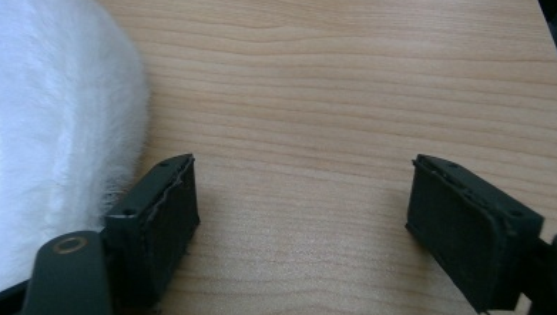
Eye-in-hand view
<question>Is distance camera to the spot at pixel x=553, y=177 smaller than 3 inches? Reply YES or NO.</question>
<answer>NO.</answer>
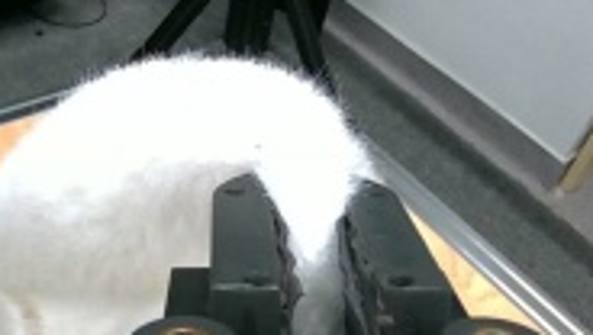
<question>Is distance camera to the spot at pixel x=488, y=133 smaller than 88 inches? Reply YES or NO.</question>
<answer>YES.</answer>
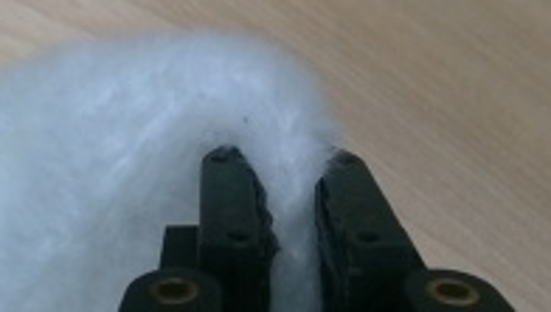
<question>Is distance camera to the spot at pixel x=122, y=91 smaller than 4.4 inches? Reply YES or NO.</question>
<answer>NO.</answer>
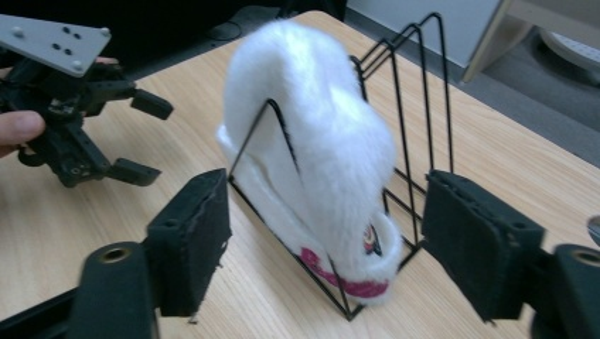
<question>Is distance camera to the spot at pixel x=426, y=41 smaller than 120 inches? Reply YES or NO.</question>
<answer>YES.</answer>
